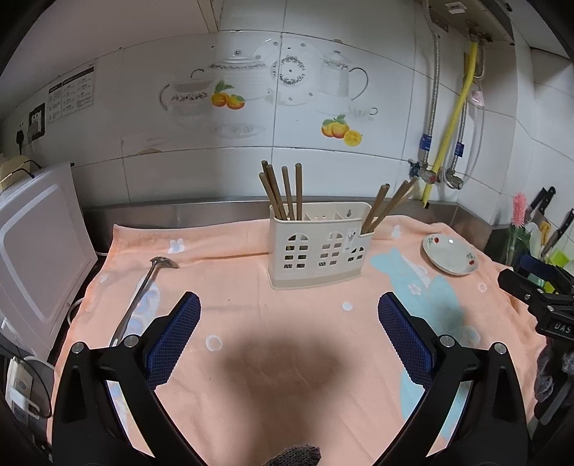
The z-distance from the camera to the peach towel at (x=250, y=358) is 27 centimetres.
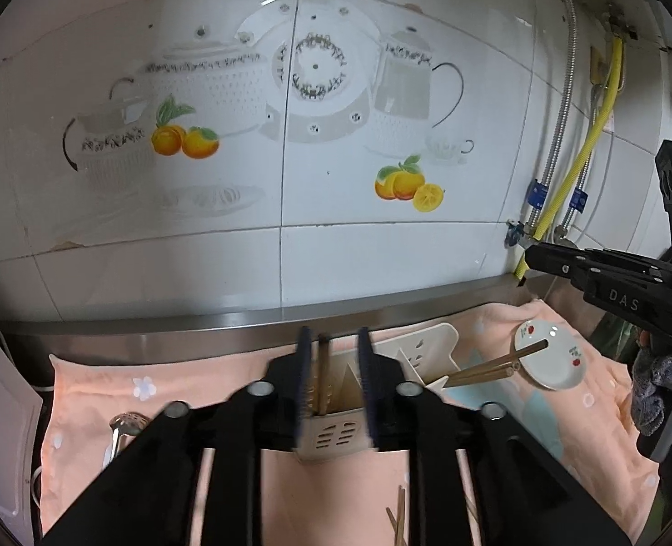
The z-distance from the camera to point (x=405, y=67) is 22 centimetres.
